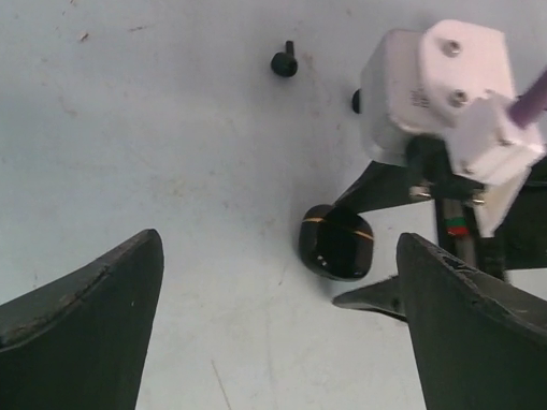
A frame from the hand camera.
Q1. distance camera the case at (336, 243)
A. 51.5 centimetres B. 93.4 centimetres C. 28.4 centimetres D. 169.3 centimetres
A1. C. 28.4 centimetres

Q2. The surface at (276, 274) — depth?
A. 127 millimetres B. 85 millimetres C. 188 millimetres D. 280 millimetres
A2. D. 280 millimetres

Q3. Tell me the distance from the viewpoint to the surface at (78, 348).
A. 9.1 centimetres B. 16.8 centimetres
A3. A. 9.1 centimetres

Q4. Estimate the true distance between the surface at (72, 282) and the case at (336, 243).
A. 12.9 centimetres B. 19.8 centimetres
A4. B. 19.8 centimetres

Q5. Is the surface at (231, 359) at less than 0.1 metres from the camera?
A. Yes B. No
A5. B. No

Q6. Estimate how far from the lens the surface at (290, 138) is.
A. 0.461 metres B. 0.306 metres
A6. B. 0.306 metres

